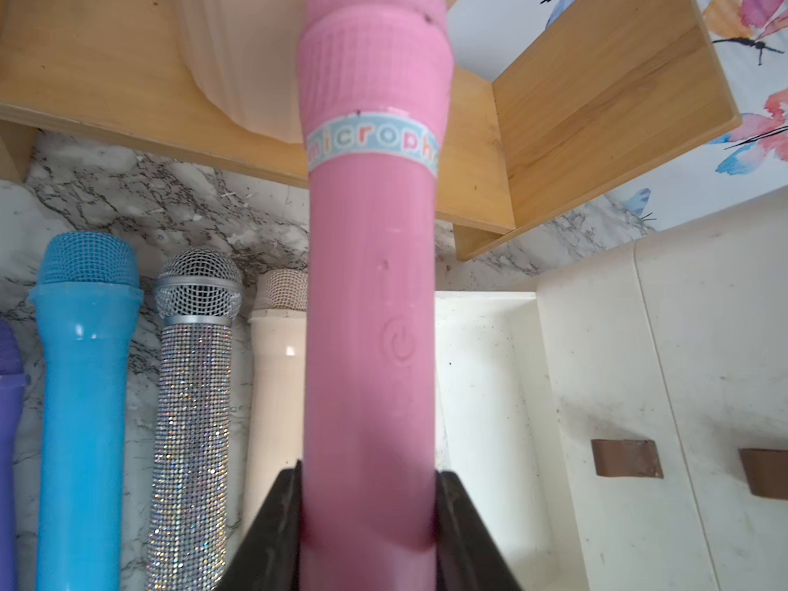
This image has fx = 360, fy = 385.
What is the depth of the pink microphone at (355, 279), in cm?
8.4
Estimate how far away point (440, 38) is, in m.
0.085
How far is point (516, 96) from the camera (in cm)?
32.2
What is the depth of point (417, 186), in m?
0.082
